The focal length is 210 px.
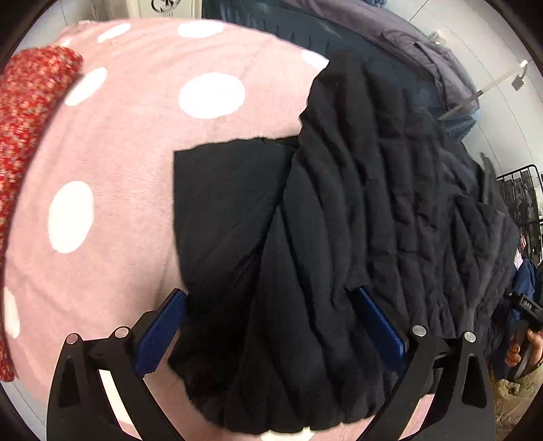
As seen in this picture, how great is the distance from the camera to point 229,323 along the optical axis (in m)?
0.12

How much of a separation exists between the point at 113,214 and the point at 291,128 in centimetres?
19.5

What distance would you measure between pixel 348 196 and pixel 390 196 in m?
0.04

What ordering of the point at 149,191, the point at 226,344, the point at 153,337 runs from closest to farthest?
the point at 153,337, the point at 226,344, the point at 149,191

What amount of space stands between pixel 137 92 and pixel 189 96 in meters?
0.08

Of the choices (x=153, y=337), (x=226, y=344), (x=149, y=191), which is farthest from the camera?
(x=149, y=191)

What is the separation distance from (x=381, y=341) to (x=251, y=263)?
0.284 ft

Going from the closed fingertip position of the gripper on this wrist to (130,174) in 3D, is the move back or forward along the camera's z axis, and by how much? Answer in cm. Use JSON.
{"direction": "forward", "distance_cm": 3.5}

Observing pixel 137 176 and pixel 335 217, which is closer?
pixel 335 217

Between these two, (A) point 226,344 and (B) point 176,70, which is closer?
(A) point 226,344

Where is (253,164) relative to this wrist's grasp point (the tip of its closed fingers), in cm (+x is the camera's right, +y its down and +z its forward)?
(-1.2, -8.2, 1.8)

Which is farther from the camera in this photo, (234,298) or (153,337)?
(234,298)

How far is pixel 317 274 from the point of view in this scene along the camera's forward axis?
0.365 feet

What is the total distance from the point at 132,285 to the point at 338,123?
209 millimetres

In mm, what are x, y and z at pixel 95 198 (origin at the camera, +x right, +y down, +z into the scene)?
(-177, -30, 154)

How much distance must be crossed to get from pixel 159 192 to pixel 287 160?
11.6 cm

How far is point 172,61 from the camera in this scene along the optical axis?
19.6 cm

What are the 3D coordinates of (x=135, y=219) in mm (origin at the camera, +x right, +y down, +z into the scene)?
(-121, -8, 159)

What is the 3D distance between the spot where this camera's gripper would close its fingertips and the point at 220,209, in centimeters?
5.9

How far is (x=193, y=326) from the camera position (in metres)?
0.12

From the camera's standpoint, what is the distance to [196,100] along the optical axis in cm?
19.1

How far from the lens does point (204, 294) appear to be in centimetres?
12.3

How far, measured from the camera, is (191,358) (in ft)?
0.38

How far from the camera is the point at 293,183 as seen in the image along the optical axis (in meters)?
0.13

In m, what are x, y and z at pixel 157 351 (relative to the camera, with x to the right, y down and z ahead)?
(-0.050, 0.055, 0.071)

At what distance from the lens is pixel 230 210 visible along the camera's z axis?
0.14 meters

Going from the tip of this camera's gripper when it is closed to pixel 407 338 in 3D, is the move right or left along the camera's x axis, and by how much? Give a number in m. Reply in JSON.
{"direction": "right", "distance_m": 0.056}
